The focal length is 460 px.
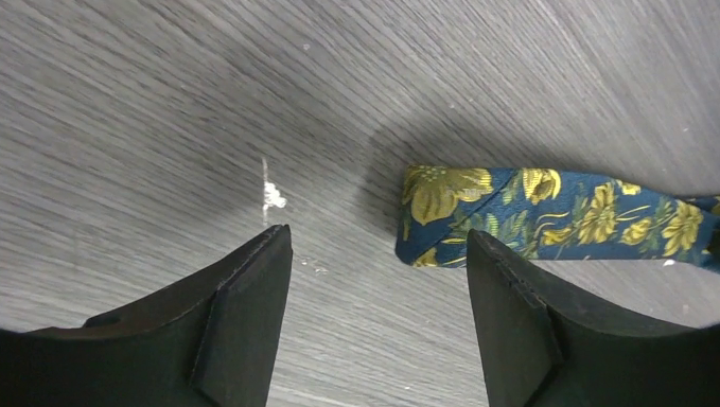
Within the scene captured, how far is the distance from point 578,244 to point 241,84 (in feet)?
0.599

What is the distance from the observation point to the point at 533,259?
22.3 cm

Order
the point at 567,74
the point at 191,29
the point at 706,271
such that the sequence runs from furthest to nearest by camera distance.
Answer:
the point at 706,271, the point at 567,74, the point at 191,29

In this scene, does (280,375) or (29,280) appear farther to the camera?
(280,375)

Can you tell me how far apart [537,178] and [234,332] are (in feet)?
0.499

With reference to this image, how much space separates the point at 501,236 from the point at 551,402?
0.132 m

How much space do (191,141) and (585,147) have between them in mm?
184

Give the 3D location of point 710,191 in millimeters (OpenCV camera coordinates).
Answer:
(234, -8, 289)

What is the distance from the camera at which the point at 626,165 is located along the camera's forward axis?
242 millimetres

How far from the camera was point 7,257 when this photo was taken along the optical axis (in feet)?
0.456

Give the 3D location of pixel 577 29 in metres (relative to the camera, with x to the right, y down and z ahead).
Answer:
(0.096, -0.077, 0.193)

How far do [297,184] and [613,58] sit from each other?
0.531ft

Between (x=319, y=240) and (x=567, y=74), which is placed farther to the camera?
(x=567, y=74)

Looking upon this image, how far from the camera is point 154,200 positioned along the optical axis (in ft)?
0.490

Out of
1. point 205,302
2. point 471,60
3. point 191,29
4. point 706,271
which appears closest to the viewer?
point 205,302

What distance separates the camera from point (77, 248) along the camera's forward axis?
146mm

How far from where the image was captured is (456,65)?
175 millimetres

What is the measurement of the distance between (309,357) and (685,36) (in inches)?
9.66

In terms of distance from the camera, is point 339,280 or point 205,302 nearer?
point 205,302

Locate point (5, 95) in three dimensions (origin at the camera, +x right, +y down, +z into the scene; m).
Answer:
(-0.093, -0.028, 0.124)

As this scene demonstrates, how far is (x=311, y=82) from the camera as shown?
0.509 feet

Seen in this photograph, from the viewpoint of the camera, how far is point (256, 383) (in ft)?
0.363

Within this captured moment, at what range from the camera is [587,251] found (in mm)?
238
